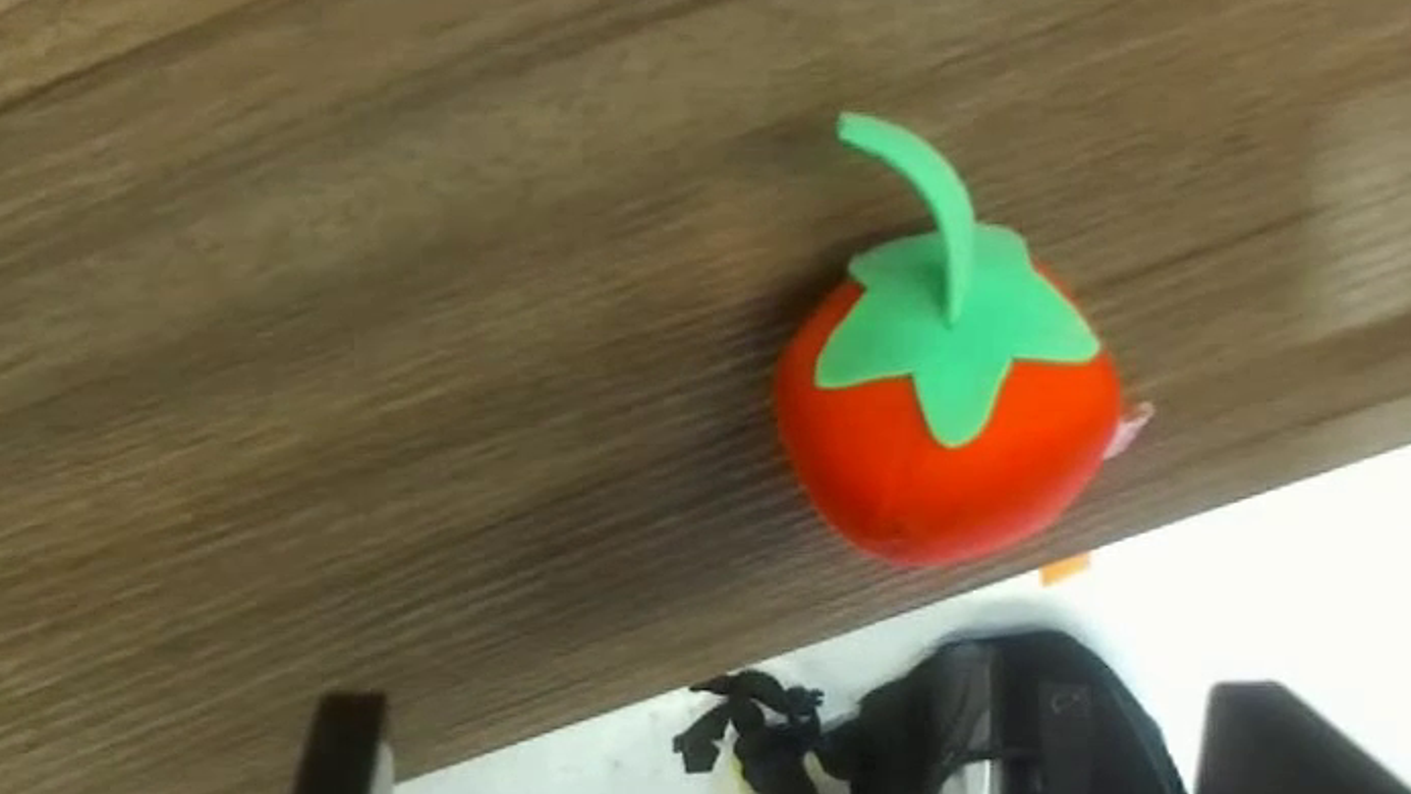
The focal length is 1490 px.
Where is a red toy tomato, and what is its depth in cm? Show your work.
Pixel: (947, 450)
Edge pixels: (790, 467), (1025, 245)
Size in pixels = sqrt((1025 - 790)^2 + (467 - 245)^2) = 323 px
True size ≈ 4.8 cm
Distance from the camera = focal length * true size / size in pixels = 1490 * 4.8 / 323 = 22.1 cm
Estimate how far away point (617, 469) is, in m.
0.267
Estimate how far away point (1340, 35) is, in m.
0.234
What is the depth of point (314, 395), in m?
0.244
